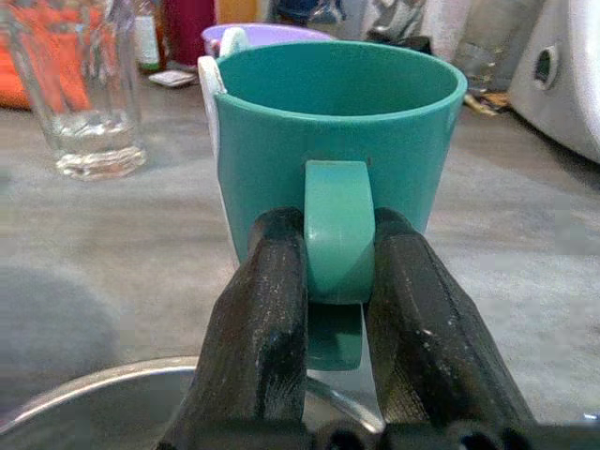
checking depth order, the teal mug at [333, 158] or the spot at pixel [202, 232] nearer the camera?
teal mug at [333, 158]

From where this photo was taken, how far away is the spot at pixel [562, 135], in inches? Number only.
13.7

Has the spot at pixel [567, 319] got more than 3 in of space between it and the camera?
Yes.

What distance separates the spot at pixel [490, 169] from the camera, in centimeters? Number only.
32.4

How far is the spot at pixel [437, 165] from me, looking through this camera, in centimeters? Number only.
11.8

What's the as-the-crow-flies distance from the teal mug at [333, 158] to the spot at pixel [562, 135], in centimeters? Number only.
34.6

